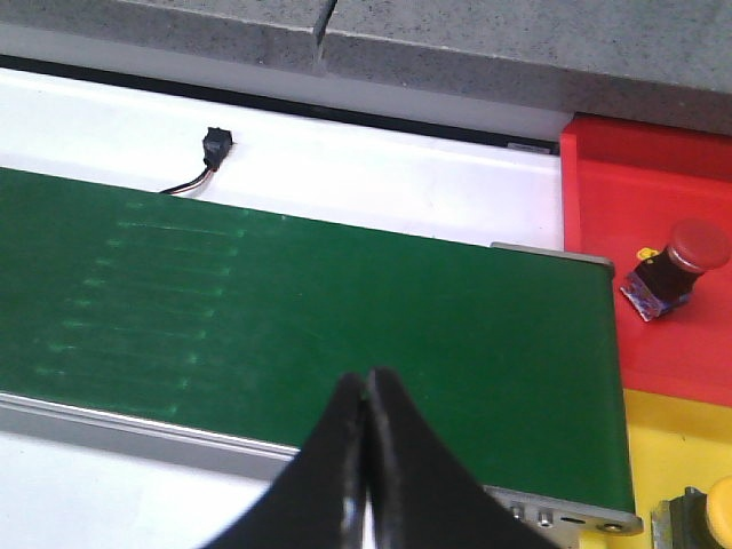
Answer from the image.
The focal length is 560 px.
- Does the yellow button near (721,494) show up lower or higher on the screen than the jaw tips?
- lower
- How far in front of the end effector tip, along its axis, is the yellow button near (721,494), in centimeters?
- 12.0 centimeters
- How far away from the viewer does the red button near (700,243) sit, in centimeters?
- 36.2 centimeters
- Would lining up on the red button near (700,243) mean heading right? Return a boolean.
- true
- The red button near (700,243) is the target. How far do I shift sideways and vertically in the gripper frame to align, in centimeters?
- right 21.1 centimeters and down 4.5 centimeters
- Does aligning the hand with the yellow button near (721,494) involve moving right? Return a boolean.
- true
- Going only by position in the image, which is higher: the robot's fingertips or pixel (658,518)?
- the robot's fingertips
